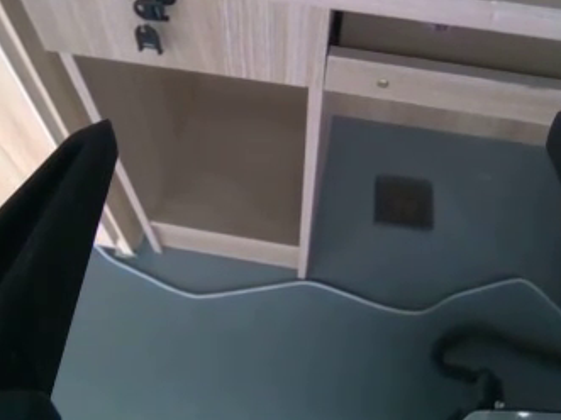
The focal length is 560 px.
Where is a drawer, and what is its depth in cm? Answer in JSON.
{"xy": [253, 39], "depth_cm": 47.3}
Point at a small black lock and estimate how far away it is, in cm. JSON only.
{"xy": [148, 39], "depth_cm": 46.8}
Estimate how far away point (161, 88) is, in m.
0.825
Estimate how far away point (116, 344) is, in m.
0.894
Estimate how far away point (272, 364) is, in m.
0.874
